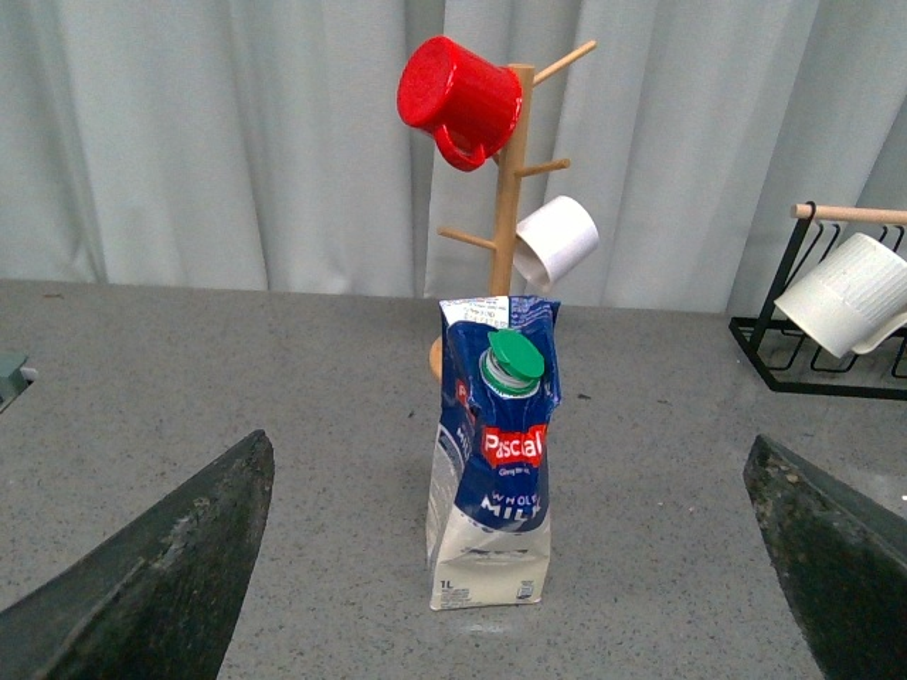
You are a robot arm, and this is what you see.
Please give the horizontal and the vertical move that line up the jaws with the red mug at column 457, row 97.
Answer:
Before approaching the red mug at column 457, row 97, the arm must first move 0.7 centimetres left and 2.2 centimetres up.
Find how much the Pascal whole milk carton at column 495, row 469 is above or below the end effector axis, per the wrist camera.
Answer:
In the end effector frame, the vertical misalignment between the approach axis and the Pascal whole milk carton at column 495, row 469 is 12.2 centimetres down.
Suppose you drive the end effector forward by 100 centimetres. Would you still come up short of the small white mug at column 556, row 241? Return a boolean.
Answer:
false
how far till the fingertips are even with the wooden mug tree at column 513, row 170
Answer:
In the gripper's forward direction, the gap from the tips to the wooden mug tree at column 513, row 170 measures 40.8 centimetres.
Ignoring left-right and up-down, how far ahead of the fingers along the gripper's axis is the Pascal whole milk carton at column 495, row 469?
Answer:
The forward offset of the Pascal whole milk carton at column 495, row 469 from the gripper's fingertips along the approach axis is 13.1 centimetres.
aim check on the wooden mug tree at column 513, row 170, tolerance 2.7 centimetres
Return a boolean.
Answer:
false
Please say if the small white mug at column 556, row 241 is on the left or right of the tool.
Answer:
With respect to the fingers, the small white mug at column 556, row 241 is located on the right.
